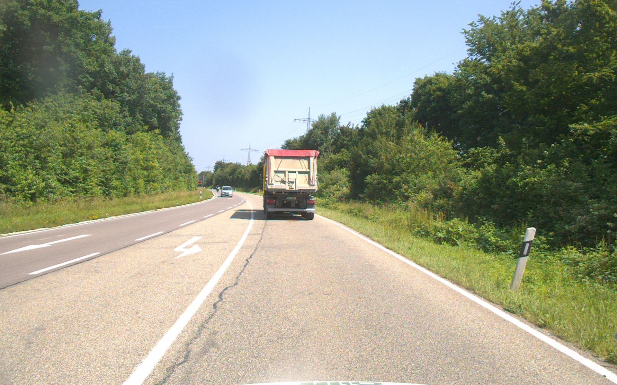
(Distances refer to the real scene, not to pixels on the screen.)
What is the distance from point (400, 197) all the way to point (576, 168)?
17598 mm

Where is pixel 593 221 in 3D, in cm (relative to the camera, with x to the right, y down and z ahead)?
(714, 79, 1325)

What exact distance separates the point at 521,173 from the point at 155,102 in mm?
63281

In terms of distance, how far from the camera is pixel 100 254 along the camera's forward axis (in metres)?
11.5

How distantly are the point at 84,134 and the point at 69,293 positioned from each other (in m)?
29.2

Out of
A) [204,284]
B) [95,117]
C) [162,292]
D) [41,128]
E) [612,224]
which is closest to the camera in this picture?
[162,292]

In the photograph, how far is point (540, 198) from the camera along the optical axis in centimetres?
1719

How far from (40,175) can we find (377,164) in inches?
908

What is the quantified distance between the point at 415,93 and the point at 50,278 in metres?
58.3

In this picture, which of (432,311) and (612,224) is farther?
(612,224)

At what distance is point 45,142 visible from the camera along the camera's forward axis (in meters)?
27.8

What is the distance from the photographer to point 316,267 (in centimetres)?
1042

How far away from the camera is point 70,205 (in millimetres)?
26025

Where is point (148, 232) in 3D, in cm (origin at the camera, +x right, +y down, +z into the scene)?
(-549, 138, 1733)

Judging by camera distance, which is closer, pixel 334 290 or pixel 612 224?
pixel 334 290

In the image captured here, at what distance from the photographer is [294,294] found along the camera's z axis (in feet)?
25.2

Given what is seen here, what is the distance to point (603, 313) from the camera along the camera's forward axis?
6206 millimetres

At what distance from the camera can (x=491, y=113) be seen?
43.7m

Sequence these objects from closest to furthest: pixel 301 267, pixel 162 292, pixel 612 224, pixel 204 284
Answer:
1. pixel 162 292
2. pixel 204 284
3. pixel 301 267
4. pixel 612 224

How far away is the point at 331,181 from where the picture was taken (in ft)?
201

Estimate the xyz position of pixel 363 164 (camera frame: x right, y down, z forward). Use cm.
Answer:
(419, -197, 4331)

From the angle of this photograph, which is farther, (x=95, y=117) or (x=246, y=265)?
(x=95, y=117)

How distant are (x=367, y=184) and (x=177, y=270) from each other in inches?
1283
